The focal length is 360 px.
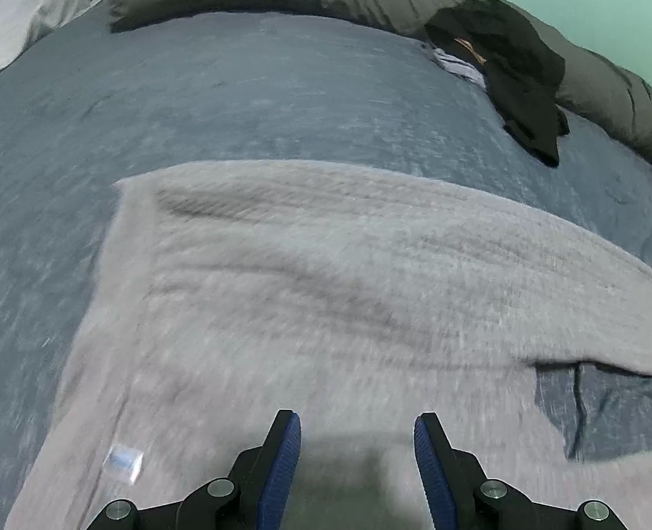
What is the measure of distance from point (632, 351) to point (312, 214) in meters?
0.348

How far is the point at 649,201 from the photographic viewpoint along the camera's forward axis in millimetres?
565

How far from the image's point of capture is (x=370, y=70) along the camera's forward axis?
0.503m

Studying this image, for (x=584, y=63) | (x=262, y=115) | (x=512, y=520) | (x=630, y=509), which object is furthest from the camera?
(x=584, y=63)

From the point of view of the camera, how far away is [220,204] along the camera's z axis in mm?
247

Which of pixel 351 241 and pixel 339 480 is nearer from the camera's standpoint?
pixel 339 480

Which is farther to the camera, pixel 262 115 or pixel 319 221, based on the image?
pixel 262 115

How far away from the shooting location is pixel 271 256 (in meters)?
0.212

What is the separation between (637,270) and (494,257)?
289 mm

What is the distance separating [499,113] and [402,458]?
0.586 meters

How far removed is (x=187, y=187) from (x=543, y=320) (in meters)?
0.289

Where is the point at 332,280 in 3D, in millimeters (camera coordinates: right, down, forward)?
(4, 9, 211)

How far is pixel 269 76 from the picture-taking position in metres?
0.433

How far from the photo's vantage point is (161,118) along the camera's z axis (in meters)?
0.341

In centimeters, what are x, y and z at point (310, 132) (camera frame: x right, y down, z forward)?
(-1.8, -14.2, 36.2)

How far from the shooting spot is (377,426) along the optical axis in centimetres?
18.0

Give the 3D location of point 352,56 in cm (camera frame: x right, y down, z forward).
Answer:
(3.6, -35.6, 52.7)

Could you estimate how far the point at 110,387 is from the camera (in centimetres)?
16.1

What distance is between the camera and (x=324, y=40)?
1.812ft

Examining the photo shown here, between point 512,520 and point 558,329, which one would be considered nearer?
point 512,520

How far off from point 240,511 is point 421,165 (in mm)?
363

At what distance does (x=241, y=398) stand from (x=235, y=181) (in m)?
0.157

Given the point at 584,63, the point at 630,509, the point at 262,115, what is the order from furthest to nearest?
1. the point at 584,63
2. the point at 262,115
3. the point at 630,509
